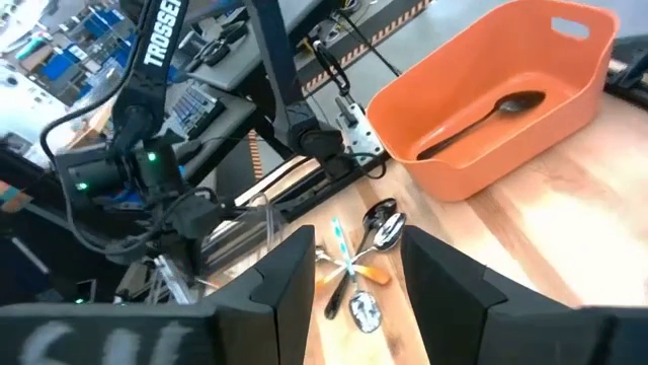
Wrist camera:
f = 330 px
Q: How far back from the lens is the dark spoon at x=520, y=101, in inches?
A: Roughly 19.0 in
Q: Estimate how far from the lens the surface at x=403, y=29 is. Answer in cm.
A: Roughly 281.2 cm
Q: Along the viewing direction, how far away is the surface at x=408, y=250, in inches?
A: Roughly 3.7 in
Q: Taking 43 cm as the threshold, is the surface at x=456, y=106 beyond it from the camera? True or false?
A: True
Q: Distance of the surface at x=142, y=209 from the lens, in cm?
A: Roughly 55.1 cm
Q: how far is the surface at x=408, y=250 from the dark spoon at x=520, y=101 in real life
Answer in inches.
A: Roughly 19.2 in
